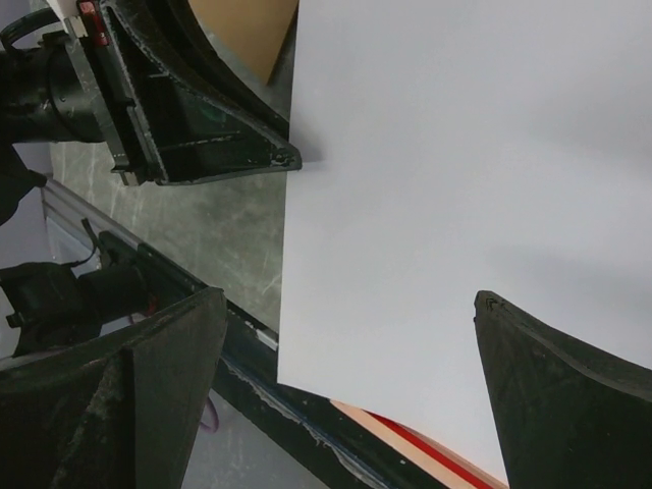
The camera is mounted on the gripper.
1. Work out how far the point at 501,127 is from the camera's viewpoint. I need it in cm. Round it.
24
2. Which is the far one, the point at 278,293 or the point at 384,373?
point at 278,293
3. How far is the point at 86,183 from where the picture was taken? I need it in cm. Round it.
62
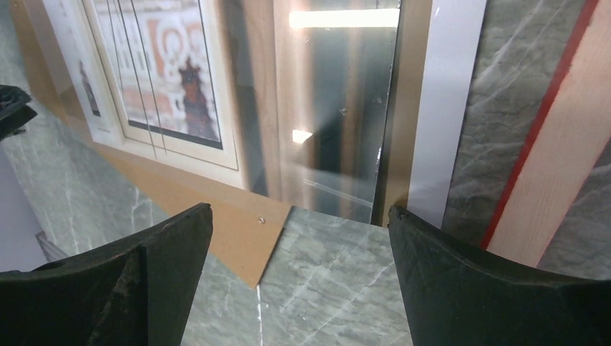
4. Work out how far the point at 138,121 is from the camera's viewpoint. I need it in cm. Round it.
23
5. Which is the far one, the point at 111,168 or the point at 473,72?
point at 111,168
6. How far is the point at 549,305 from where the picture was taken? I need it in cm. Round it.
5
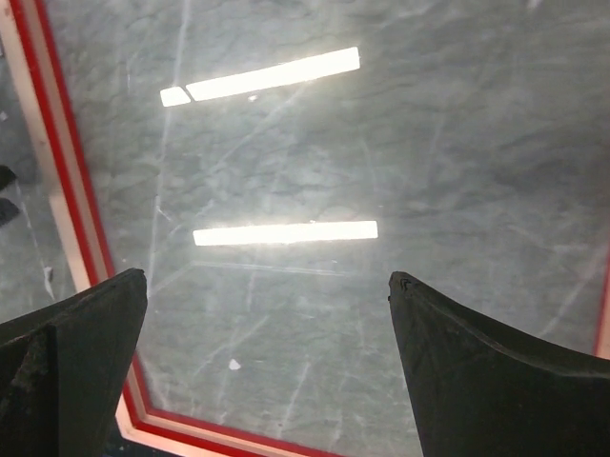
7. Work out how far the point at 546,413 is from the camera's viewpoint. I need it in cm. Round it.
6
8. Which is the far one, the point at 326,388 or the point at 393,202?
point at 326,388
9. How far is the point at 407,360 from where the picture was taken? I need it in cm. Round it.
13
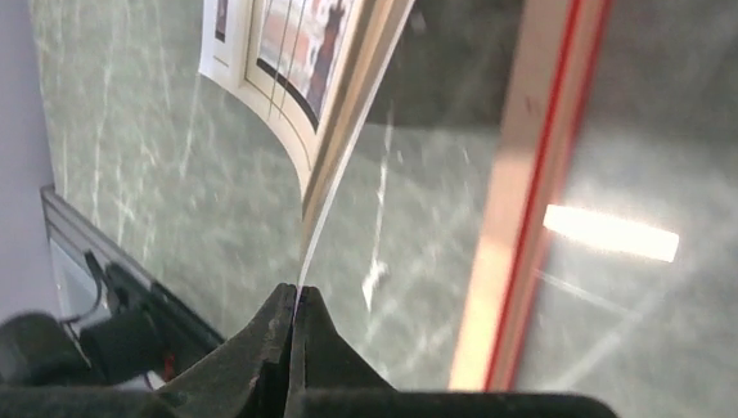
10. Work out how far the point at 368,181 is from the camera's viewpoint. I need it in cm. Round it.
29
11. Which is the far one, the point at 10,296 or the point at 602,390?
point at 10,296
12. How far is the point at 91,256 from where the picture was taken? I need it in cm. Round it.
54
